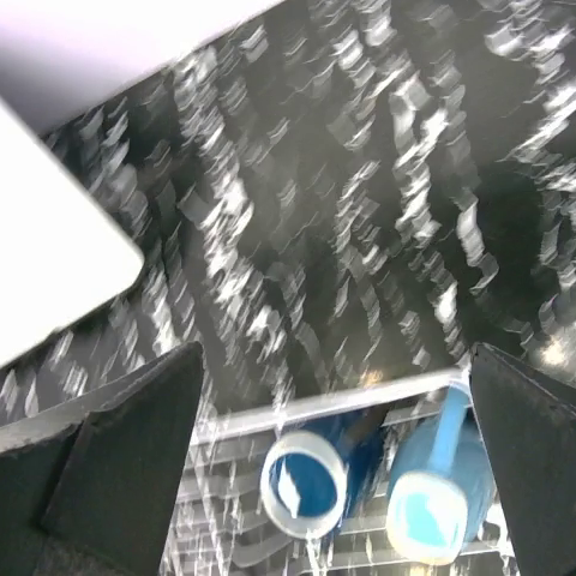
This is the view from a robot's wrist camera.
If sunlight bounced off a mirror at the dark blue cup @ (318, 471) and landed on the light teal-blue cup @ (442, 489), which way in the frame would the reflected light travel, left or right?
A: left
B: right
B
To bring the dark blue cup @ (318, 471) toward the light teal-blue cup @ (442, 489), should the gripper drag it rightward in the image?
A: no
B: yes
B
